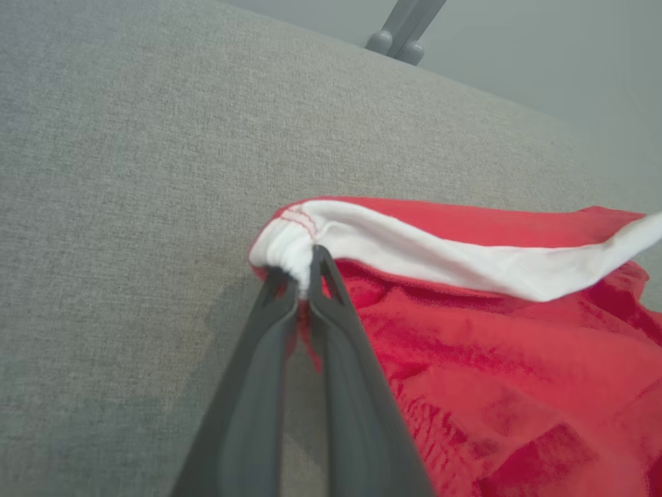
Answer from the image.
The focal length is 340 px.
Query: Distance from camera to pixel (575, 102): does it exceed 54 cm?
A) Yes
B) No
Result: A
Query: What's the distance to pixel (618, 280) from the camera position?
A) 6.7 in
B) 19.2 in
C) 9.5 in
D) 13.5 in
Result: C
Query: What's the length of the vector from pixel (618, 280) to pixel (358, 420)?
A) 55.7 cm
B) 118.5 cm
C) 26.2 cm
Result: C
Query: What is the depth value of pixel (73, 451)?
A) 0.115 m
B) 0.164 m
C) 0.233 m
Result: A
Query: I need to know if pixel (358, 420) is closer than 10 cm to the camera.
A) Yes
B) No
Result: A
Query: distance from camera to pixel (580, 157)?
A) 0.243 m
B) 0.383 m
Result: B
